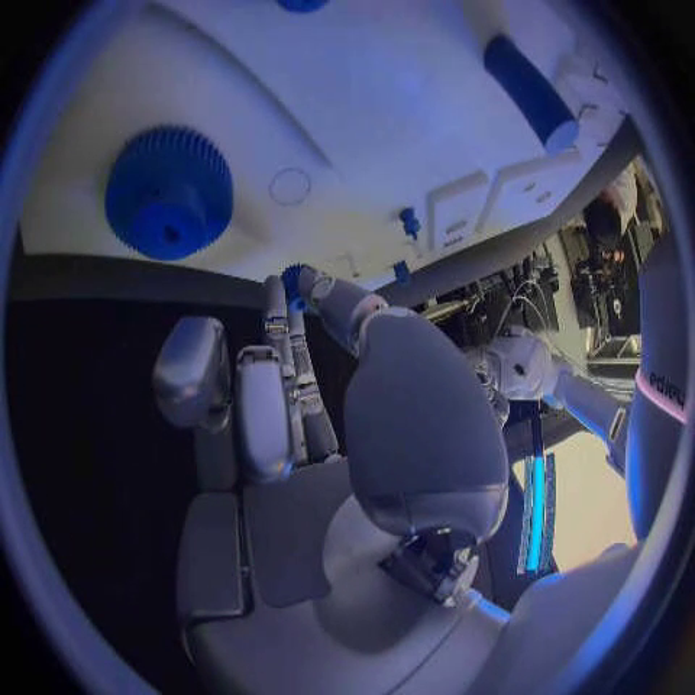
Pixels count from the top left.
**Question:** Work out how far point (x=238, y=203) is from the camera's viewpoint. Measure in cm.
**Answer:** 9 centimeters

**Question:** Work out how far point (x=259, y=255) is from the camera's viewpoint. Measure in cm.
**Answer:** 14 centimeters

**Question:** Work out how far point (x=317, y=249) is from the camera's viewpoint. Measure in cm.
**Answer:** 16 centimeters

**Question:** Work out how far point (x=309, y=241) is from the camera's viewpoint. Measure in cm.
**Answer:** 15 centimeters

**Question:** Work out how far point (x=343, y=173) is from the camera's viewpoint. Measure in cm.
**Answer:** 9 centimeters

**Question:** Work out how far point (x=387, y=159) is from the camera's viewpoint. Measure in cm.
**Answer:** 9 centimeters

